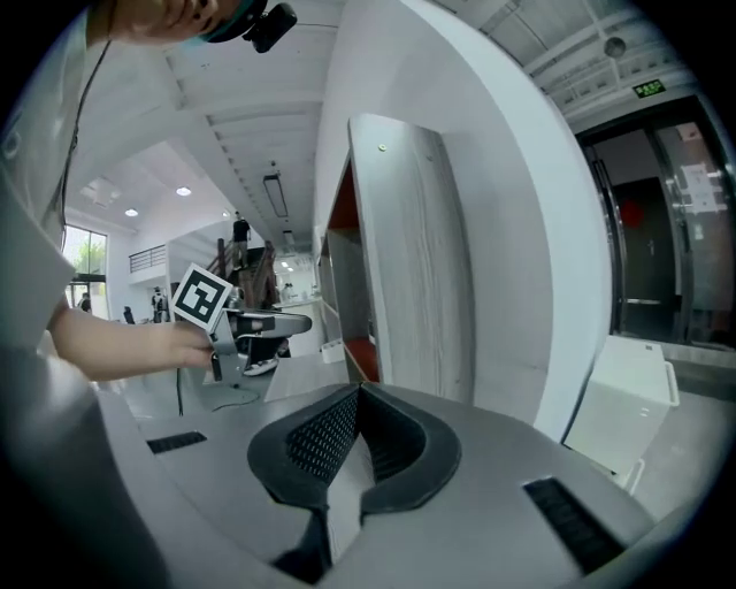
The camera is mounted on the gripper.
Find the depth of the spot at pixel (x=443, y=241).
The spot at pixel (x=443, y=241) sits about 17.6 centimetres away.
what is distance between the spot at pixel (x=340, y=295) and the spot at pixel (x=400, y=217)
Roughly 26.7 centimetres.
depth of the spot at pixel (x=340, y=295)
I'd say 40.1 centimetres.
